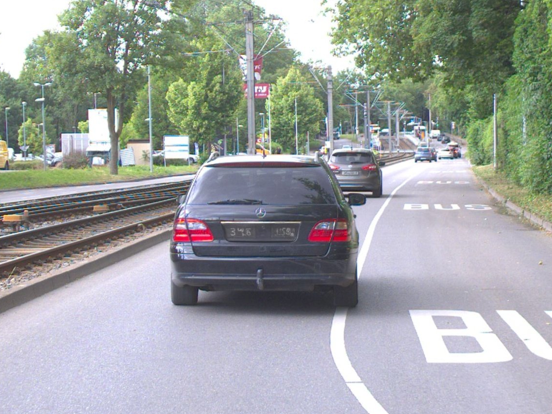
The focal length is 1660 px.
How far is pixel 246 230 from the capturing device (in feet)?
47.7

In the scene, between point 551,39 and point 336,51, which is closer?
point 551,39

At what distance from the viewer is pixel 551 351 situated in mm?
12673

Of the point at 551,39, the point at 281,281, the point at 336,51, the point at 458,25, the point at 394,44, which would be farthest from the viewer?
the point at 336,51

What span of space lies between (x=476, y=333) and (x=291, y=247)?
175 cm

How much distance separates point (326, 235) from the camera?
14495 mm

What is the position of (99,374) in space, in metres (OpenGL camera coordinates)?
(-1.19, -1.13, -11.24)

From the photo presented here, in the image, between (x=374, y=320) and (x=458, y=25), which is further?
(x=458, y=25)

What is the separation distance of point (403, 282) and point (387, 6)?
40730 millimetres

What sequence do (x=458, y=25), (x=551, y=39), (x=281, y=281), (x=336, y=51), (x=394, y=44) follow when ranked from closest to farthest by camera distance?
1. (x=281, y=281)
2. (x=551, y=39)
3. (x=458, y=25)
4. (x=394, y=44)
5. (x=336, y=51)

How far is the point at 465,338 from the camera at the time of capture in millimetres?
13549

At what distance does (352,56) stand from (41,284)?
5174 centimetres

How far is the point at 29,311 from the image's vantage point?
605 inches

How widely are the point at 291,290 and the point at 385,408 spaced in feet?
15.3

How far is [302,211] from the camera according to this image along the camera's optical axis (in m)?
14.6

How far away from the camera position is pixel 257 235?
14555 mm

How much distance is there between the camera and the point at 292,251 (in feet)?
47.6

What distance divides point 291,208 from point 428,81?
178 feet

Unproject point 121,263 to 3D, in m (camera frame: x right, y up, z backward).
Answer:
(-1.98, -0.72, -21.27)

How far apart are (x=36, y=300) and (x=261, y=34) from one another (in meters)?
58.9

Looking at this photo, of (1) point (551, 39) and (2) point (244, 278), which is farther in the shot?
(1) point (551, 39)

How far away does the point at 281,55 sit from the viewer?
74.8m

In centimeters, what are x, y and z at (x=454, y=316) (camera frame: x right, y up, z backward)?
(165, -100, -1542)
